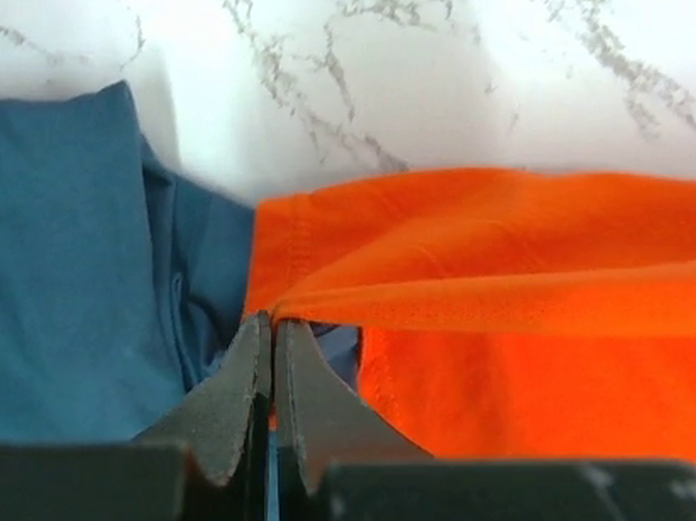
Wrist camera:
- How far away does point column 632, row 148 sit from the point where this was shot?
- 10.4 inches.
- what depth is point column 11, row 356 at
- The camera is 9.0 inches from point column 11, row 356.
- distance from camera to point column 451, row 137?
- Its depth is about 10.2 inches.
